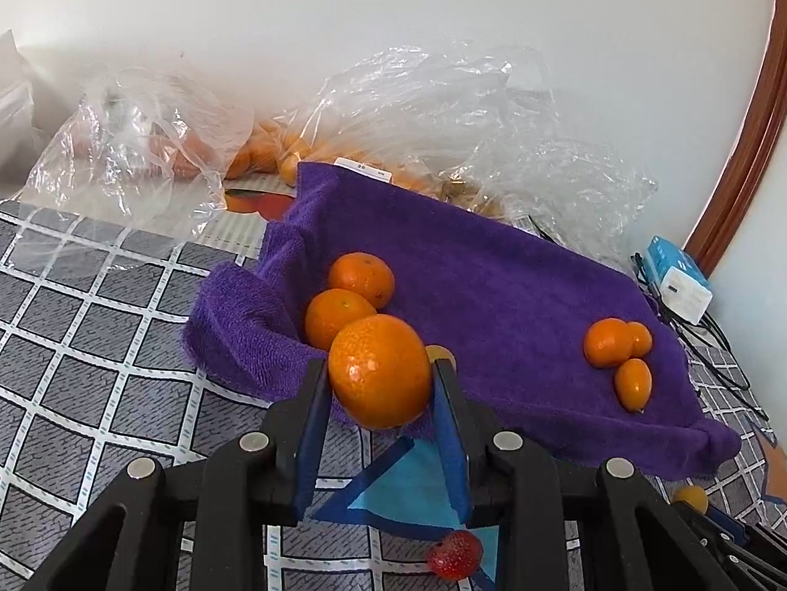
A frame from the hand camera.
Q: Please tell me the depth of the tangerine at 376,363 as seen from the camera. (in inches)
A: ~4.1 inches
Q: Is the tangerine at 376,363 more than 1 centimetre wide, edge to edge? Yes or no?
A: Yes
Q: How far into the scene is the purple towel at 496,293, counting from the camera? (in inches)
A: ~12.0 inches
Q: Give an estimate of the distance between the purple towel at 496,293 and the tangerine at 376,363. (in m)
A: ~0.222 metres
